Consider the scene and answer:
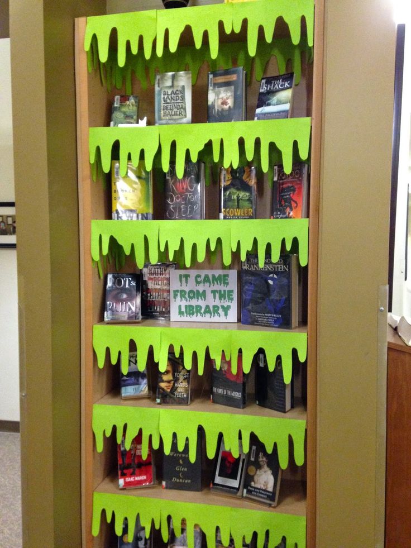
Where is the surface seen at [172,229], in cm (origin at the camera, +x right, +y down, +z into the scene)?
(-11, -15, 147)

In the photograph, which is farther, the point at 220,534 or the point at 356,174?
the point at 220,534

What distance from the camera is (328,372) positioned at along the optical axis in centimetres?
132

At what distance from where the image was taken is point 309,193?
148 cm

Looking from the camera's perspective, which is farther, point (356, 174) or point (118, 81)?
point (118, 81)

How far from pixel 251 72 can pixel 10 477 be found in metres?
2.41

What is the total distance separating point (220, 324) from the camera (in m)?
1.56

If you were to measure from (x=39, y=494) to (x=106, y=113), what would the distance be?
4.44 feet

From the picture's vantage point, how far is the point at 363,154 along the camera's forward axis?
126 cm

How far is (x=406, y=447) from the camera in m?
1.37

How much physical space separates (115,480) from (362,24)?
1.72 meters

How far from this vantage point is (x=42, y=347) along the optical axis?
1396 millimetres

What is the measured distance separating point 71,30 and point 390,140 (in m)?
1.09

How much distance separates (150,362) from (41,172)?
84cm

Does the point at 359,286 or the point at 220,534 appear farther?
the point at 220,534

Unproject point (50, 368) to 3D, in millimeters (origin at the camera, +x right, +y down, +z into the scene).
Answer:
(-498, 305, 1394)

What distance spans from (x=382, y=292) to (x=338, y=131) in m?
0.49

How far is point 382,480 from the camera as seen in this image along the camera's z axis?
1303 millimetres

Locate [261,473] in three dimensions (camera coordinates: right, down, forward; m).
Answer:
(0.19, 0.70, 1.51)

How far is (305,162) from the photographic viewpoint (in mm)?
1479

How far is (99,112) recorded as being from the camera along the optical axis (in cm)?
157
